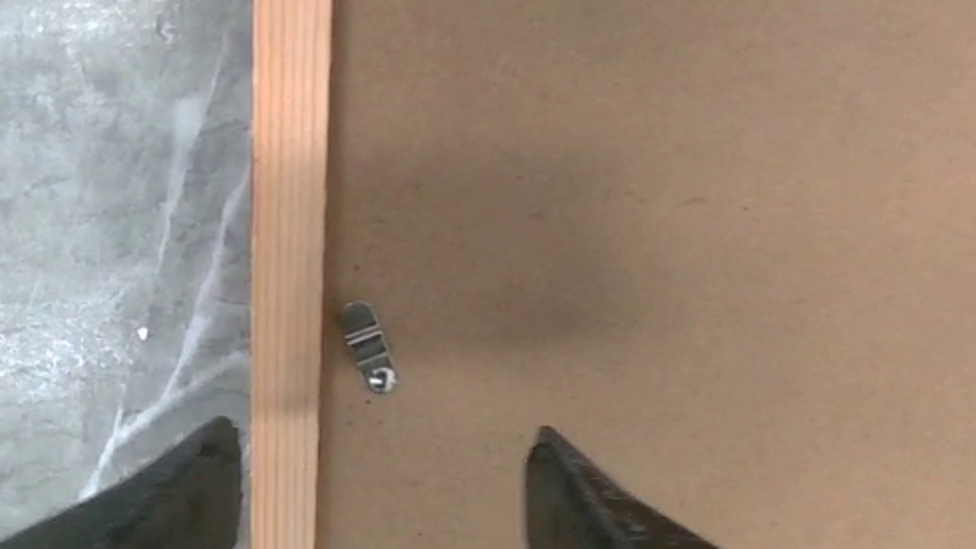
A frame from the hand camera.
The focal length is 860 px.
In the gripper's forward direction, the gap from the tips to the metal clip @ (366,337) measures 3.5 cm.
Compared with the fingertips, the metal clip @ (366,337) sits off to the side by 0.5 cm to the left.
